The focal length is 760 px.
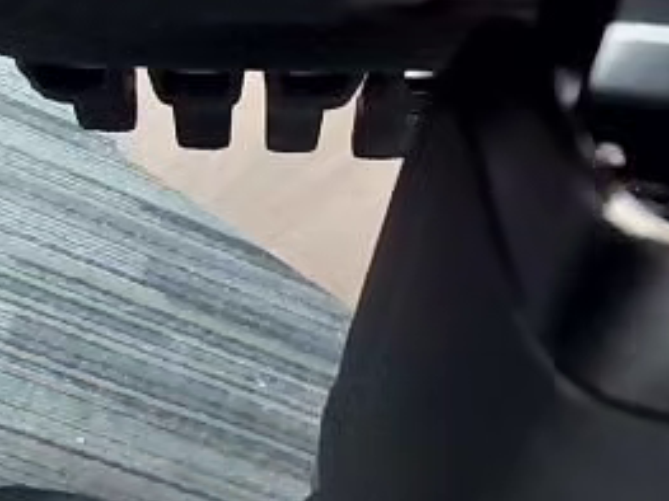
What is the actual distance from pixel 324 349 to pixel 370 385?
21.90 inches

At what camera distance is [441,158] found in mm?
64

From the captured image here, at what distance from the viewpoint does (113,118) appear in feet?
0.424

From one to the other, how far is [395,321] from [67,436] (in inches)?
20.82

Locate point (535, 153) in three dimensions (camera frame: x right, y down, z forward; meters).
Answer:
(0.014, -0.007, 0.055)

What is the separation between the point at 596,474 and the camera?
0.055 metres

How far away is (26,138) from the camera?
563 mm

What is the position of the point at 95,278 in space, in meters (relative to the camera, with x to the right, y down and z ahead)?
(-0.184, 0.021, 0.566)

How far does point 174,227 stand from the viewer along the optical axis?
596mm

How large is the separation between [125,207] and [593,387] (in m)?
0.563

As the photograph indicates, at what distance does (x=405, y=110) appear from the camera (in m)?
0.121

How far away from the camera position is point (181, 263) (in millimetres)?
593

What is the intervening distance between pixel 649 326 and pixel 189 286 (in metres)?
0.561

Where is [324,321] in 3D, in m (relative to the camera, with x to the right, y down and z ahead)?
(-0.010, 0.058, 0.630)

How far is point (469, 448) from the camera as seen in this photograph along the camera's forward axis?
2.40 inches

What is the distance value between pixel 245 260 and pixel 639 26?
0.568 metres

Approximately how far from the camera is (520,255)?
54 mm

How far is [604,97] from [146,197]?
0.564 meters
